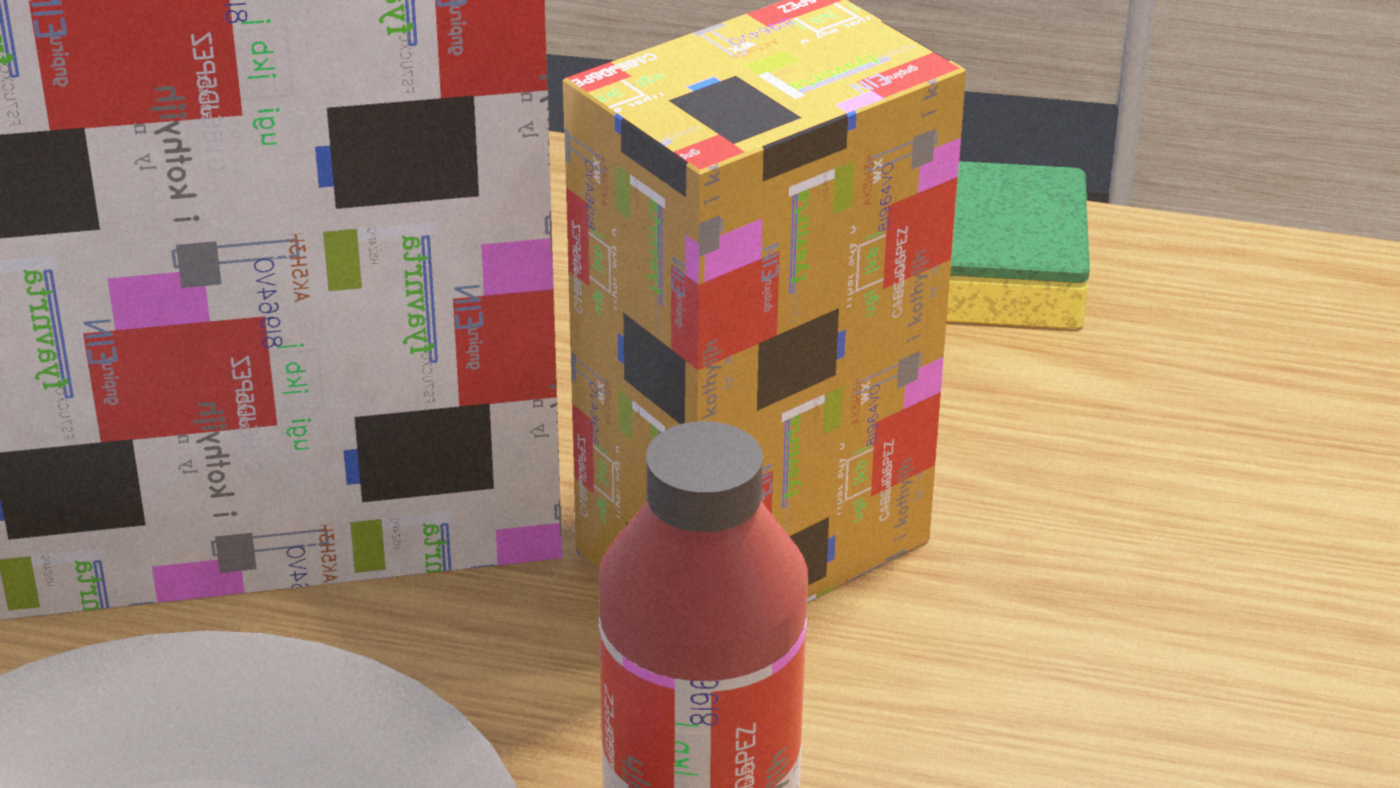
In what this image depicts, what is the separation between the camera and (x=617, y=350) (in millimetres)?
761

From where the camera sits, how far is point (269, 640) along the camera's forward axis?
76.3 cm

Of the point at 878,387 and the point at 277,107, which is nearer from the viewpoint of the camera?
the point at 277,107

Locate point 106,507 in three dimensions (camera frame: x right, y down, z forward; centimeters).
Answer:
(-18.1, 3.5, 78.5)

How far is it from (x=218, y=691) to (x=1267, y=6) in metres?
2.327

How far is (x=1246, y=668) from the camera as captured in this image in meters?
0.790

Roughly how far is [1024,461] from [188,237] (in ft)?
0.982

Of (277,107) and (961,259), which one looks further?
(961,259)

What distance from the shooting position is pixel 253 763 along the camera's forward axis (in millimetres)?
745

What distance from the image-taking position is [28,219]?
2.370 feet

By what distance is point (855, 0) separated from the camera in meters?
2.890

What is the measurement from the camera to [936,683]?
78.4 cm

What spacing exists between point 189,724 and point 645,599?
0.166 metres

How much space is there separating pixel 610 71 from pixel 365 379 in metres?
0.123

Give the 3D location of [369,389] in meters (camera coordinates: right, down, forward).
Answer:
(-0.100, -0.001, 0.777)

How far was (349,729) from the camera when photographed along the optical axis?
745mm

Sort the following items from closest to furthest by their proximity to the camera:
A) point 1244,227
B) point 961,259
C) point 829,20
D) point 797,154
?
point 797,154
point 829,20
point 961,259
point 1244,227

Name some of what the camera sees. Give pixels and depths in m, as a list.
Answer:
- box [766,270]: 0.724 m
